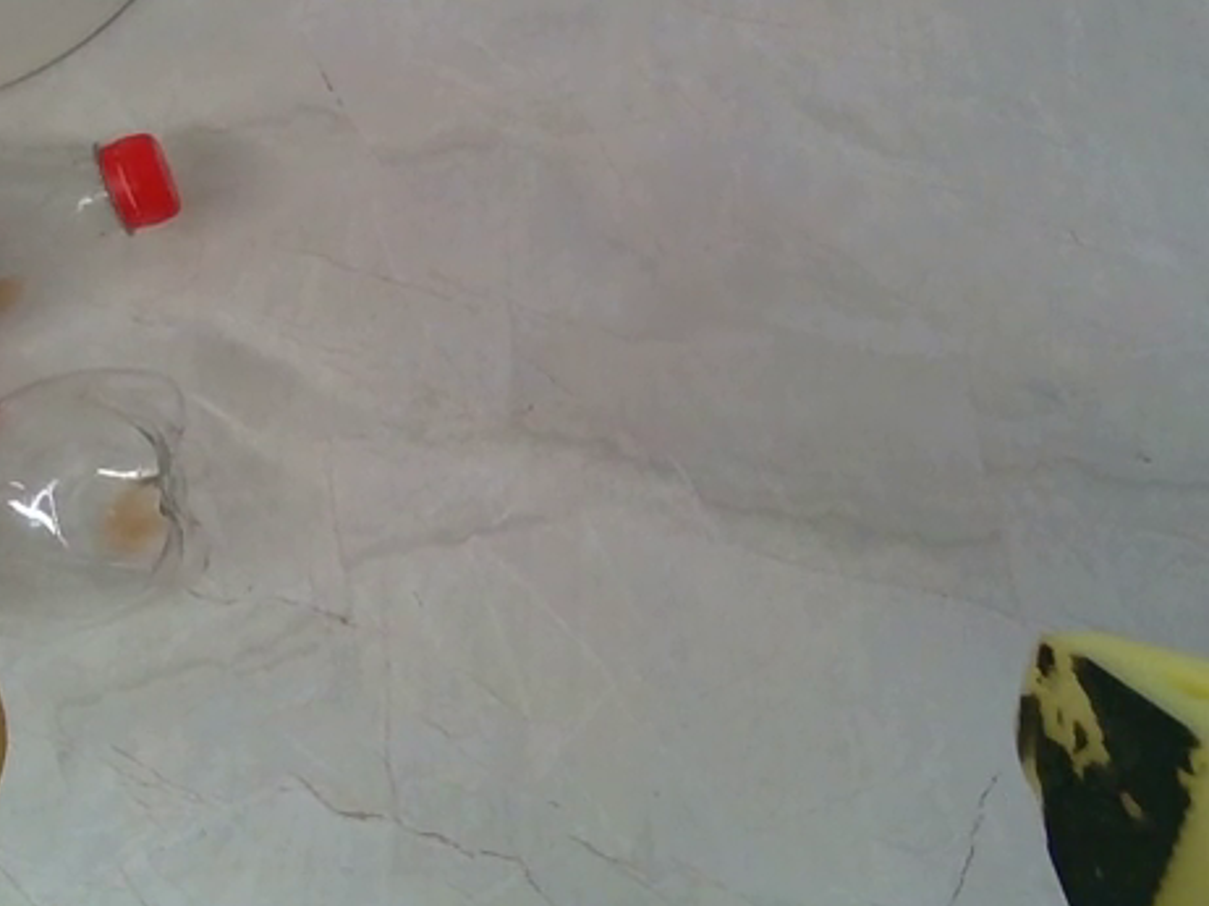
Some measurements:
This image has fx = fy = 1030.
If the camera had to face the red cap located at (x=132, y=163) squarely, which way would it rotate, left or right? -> left
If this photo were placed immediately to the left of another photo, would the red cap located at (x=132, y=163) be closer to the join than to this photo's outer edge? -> no
